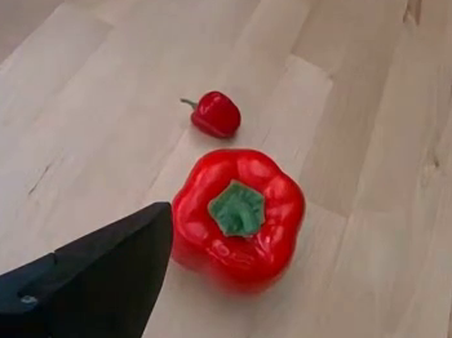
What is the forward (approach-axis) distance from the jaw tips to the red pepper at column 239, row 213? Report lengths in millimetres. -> It's 95 millimetres.
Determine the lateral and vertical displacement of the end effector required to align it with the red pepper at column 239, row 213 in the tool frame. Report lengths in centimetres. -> The in-plane displacement from the gripper axis to the red pepper at column 239, row 213 amounts to 2.9 centimetres left and 4.5 centimetres down.
